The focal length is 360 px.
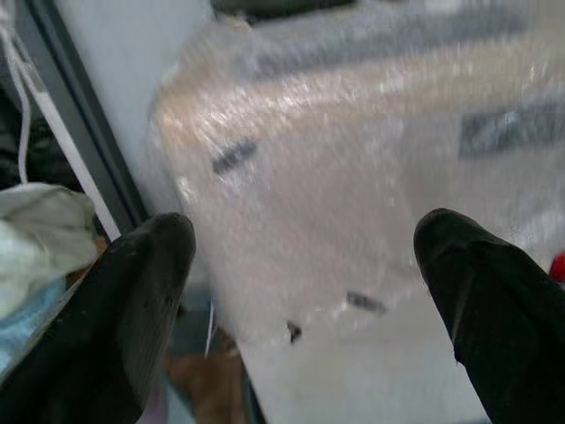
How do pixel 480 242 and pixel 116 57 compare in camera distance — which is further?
pixel 116 57

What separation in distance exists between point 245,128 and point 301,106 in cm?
6.0

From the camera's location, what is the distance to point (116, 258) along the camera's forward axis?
0.071m

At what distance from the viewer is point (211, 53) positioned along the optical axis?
1.193ft

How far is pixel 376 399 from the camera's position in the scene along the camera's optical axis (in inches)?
24.87

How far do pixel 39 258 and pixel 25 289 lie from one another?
0.107ft

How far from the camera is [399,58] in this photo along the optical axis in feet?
1.069

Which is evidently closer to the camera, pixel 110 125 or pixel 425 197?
pixel 425 197

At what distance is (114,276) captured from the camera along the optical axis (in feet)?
0.218

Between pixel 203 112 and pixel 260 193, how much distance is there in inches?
4.01

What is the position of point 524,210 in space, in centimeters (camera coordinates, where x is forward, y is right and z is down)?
(39.9, 26.7, -0.1)

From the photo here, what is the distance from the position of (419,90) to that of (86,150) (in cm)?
82.0

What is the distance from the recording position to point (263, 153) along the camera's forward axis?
36.9 centimetres

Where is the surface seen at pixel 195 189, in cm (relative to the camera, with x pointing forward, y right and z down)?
(40.4, -10.1, -2.4)

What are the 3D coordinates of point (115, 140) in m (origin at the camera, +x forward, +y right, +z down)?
(0.903, -0.429, -0.177)

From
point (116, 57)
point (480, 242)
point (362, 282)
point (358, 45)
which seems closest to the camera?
point (480, 242)

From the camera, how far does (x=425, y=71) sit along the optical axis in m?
0.326

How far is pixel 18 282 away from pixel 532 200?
54.6 centimetres

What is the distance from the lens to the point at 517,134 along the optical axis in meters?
0.355

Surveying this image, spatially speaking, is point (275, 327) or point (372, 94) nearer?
point (372, 94)

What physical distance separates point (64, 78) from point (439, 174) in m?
0.819

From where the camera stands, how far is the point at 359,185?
1.224 feet

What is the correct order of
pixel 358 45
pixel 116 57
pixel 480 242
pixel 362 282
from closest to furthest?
pixel 480 242
pixel 358 45
pixel 362 282
pixel 116 57
